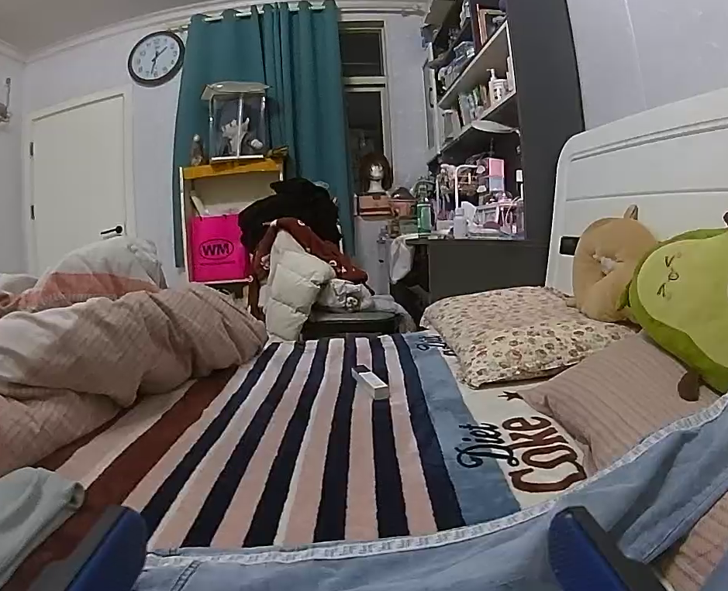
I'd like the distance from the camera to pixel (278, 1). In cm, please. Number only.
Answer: 286.5
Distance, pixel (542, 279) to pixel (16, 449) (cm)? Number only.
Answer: 151.9
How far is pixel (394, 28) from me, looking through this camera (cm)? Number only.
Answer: 298.8
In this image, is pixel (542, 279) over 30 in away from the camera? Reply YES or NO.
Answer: YES
